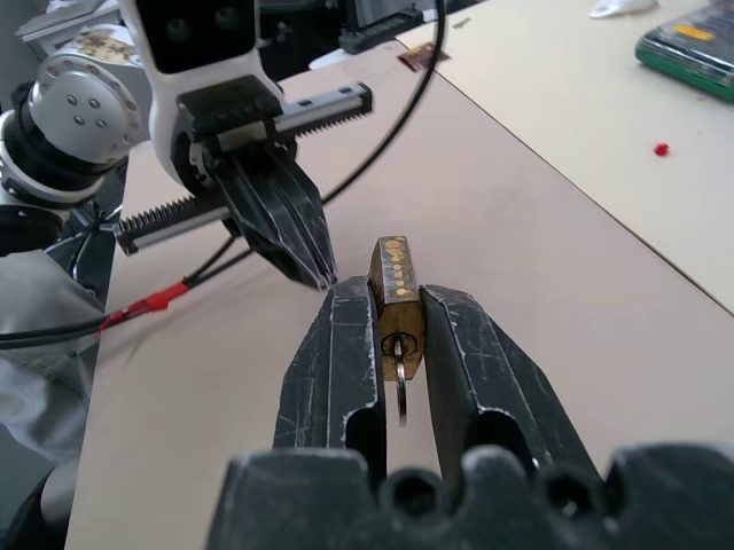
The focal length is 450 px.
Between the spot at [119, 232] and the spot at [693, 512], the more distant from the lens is the spot at [119, 232].
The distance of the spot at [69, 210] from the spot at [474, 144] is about 0.312 m.
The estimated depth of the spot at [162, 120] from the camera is 0.183 m.
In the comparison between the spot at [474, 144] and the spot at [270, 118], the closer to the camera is the spot at [270, 118].
